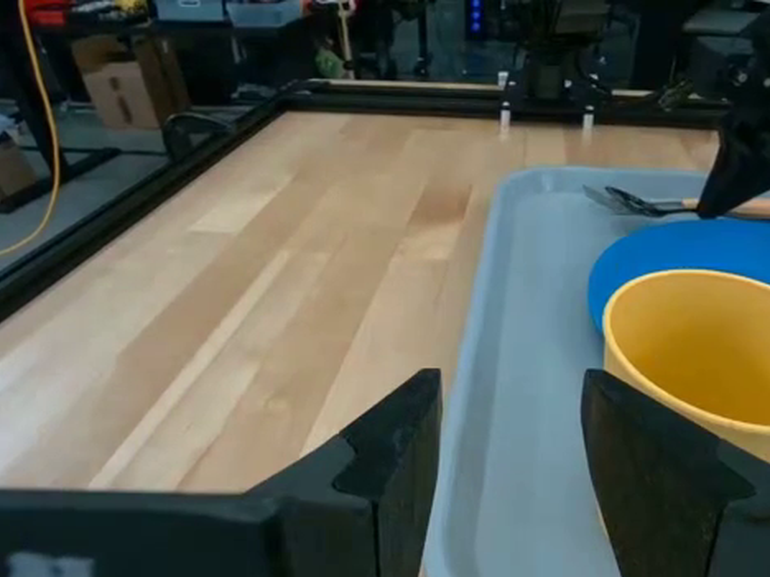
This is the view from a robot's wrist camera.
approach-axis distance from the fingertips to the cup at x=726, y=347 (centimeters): 9
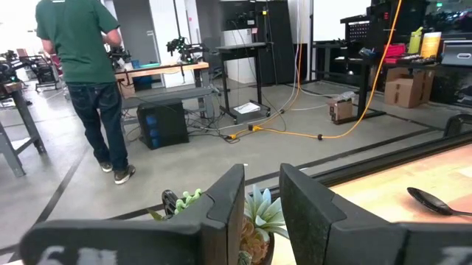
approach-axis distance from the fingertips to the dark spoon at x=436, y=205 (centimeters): 16
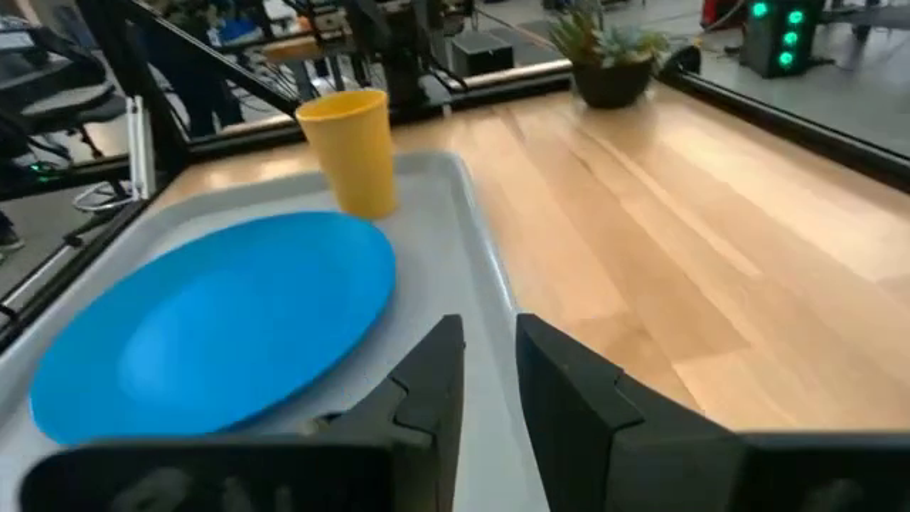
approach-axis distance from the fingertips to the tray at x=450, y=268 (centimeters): 26
